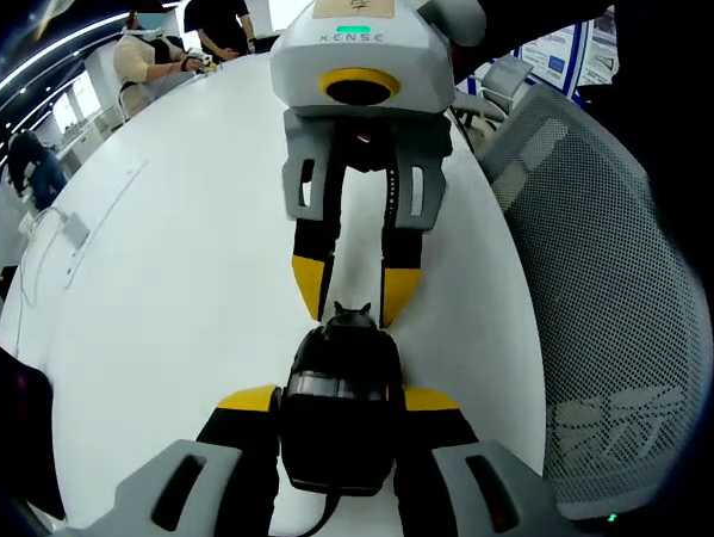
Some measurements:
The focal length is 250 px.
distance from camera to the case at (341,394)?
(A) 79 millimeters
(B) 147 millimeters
(A) 79 millimeters
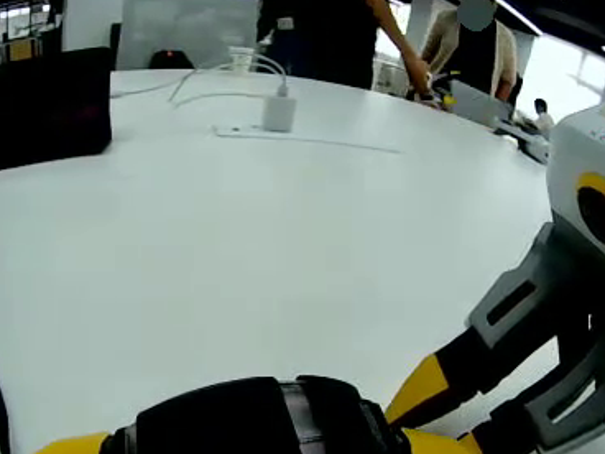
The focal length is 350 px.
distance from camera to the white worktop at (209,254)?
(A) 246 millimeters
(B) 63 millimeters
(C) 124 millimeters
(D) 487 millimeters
(A) 246 millimeters
